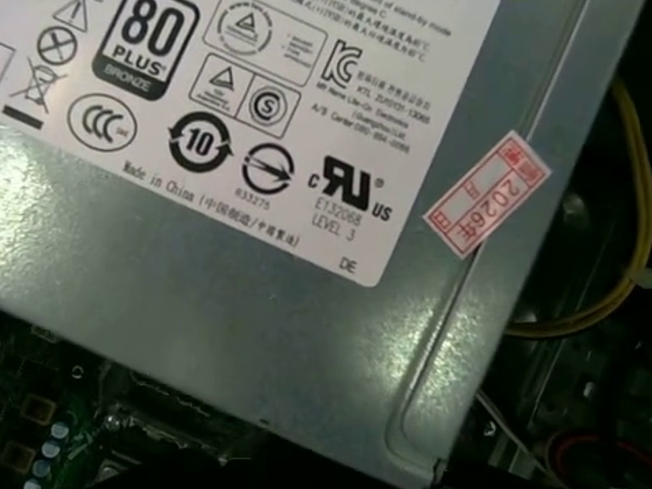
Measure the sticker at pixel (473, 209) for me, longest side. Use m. 0.015
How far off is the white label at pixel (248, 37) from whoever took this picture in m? 0.062
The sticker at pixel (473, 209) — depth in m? 0.063
